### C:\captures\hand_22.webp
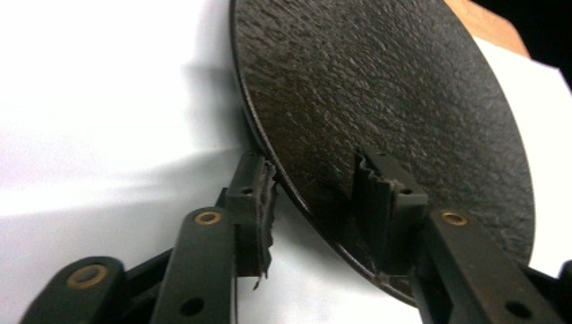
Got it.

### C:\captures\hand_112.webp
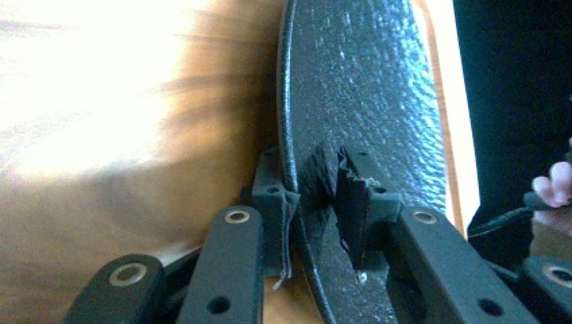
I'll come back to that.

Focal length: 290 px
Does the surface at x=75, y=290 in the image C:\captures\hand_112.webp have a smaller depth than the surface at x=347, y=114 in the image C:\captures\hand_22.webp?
Yes.
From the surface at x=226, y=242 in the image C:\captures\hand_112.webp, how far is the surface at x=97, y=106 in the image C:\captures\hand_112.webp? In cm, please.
4.6
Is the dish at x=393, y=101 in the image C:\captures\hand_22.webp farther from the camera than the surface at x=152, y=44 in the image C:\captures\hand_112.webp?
Yes.
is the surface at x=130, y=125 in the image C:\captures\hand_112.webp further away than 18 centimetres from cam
No.
